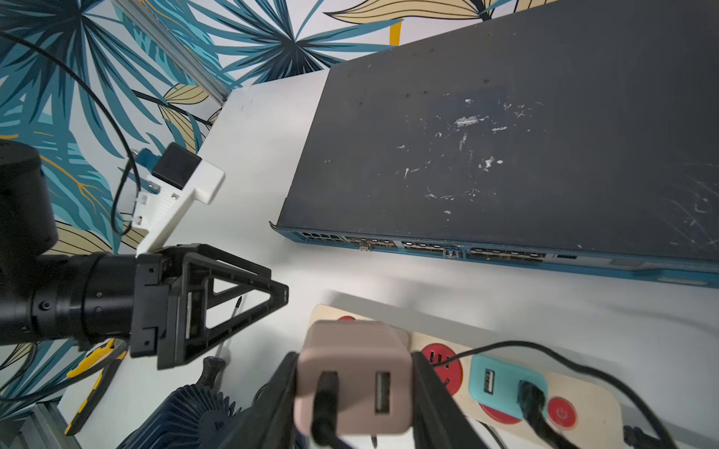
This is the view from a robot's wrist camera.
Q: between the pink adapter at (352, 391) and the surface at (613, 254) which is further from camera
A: the surface at (613, 254)
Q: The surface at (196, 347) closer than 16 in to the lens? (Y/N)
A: Y
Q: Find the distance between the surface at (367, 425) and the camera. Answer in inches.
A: 3.2 in
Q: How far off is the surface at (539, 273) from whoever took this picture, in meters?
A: 0.232 m
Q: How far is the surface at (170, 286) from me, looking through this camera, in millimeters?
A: 175 mm
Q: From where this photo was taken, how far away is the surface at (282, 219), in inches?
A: 13.3 in
